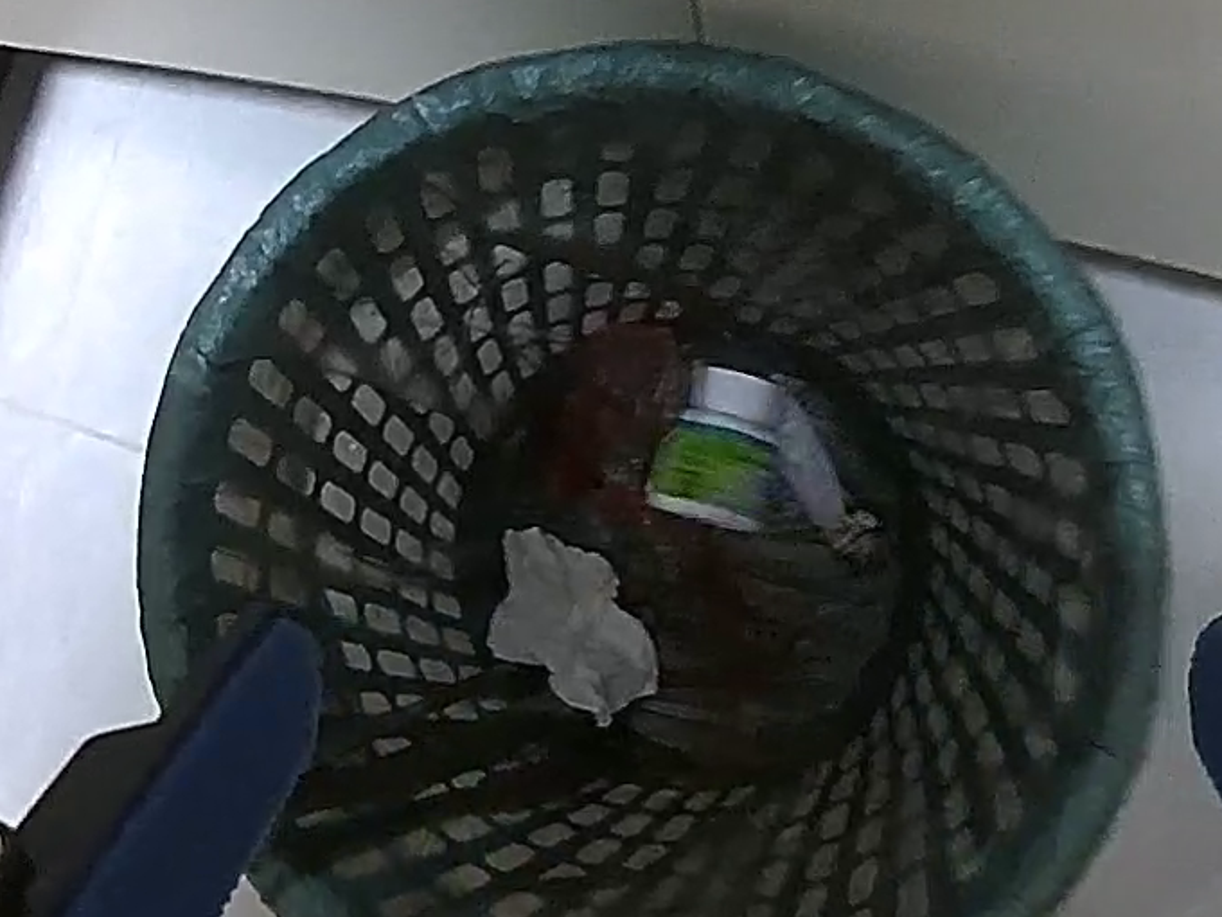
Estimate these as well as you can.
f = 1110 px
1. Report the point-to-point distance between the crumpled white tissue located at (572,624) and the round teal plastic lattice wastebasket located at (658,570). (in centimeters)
Estimated: 4.7 cm.
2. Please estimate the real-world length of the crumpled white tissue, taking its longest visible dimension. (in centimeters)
Best guess, 8.2 cm.
